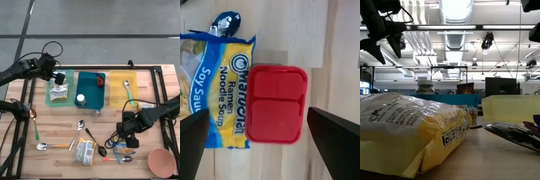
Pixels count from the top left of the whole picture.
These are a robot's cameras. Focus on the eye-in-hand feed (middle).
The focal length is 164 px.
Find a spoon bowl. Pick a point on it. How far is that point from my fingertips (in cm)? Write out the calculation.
Where the fingertips would meet: at (263, 117), depth ≈ 10.9 cm
Spoon bowl: at (225, 22), depth ≈ 19.2 cm
Forward = object depth - fingertip depth = 19.2 - 10.9 = 8.3 cm
Right of the fingertips ≈ -3.6 cm
Down from the fingertips ≈ -9.7 cm
Straight-line distance = √(forward² + right² + down²) = √(8.3² + (-3.6)² + (-9.7)²) = 13.3 cm
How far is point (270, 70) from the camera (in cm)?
13.0
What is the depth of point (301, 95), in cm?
13.1
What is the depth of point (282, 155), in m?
0.23
